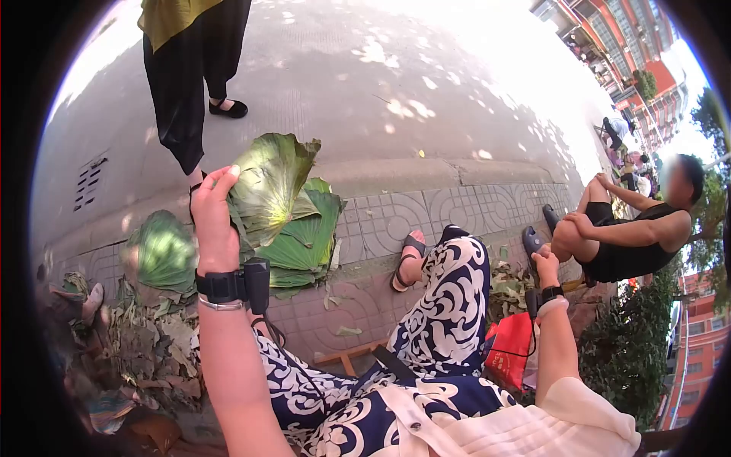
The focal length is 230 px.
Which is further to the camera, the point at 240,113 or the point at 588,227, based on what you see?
the point at 240,113

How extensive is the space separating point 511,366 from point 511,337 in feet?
0.33

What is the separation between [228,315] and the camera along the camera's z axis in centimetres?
21.5

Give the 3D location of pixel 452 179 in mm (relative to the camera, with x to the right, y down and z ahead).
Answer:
(311, -265, 1061)

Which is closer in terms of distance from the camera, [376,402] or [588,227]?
[376,402]

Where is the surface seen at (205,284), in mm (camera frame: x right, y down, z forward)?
(-214, 58, 209)

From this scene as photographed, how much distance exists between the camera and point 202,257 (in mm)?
210

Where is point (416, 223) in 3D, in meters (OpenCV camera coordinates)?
(0.118, -0.047, 0.937)

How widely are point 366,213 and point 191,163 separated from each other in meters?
0.68

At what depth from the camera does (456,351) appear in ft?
1.32

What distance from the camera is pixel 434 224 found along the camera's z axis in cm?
97.4

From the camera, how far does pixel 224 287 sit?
219mm

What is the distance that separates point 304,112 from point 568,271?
74.33 inches

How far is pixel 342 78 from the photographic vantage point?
108.0 cm

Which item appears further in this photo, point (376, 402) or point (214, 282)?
point (376, 402)

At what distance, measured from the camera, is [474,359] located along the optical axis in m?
0.41

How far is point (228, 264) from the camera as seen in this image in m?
0.23

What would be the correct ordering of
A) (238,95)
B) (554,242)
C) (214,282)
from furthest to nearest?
1. (238,95)
2. (554,242)
3. (214,282)

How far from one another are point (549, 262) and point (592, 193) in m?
0.97

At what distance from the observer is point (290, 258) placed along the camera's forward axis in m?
0.69

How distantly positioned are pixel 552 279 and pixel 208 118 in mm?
1463

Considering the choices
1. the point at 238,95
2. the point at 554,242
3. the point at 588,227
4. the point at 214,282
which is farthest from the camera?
the point at 238,95

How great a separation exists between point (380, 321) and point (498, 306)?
45.9 cm
